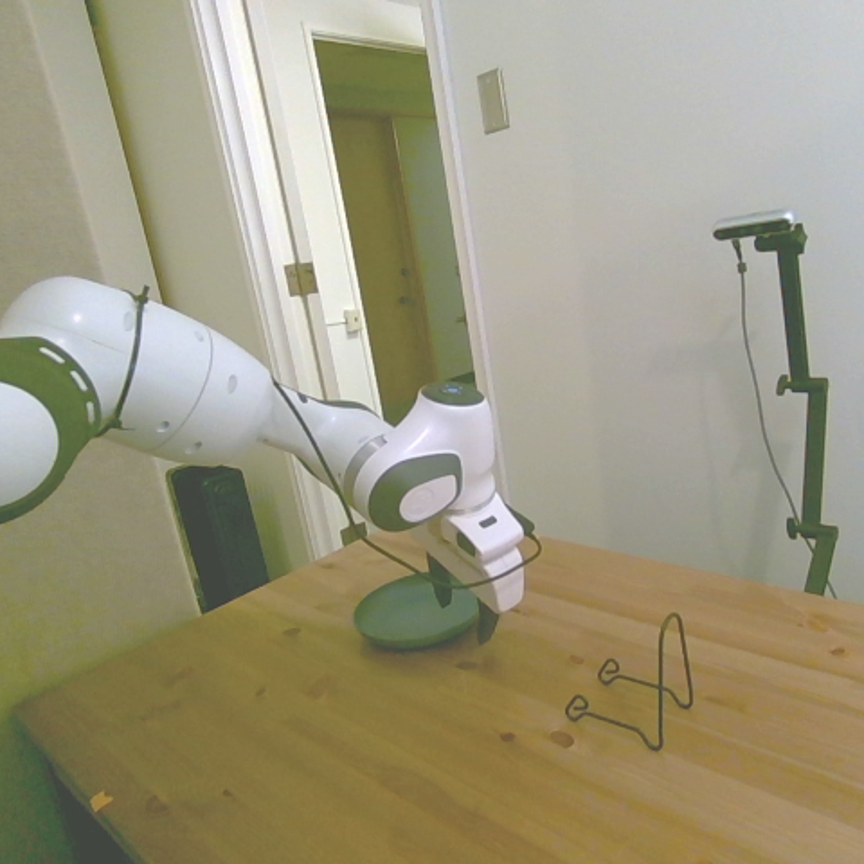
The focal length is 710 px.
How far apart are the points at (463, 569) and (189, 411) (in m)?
0.421
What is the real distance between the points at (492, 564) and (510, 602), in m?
0.057
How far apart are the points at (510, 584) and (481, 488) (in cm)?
11.4
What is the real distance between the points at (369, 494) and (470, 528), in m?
0.139
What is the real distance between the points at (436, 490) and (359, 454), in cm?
8.7
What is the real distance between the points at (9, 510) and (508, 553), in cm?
50.4
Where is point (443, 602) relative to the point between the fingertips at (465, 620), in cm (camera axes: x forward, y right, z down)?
1.8, -3.1, -2.0
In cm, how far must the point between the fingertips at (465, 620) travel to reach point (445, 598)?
4.1
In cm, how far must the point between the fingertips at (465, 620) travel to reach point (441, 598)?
4.3
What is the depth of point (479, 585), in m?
0.831
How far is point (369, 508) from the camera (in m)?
0.701
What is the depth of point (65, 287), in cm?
46.3
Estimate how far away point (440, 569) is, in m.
0.925
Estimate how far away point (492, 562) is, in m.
0.790
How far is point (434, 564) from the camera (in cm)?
92.9
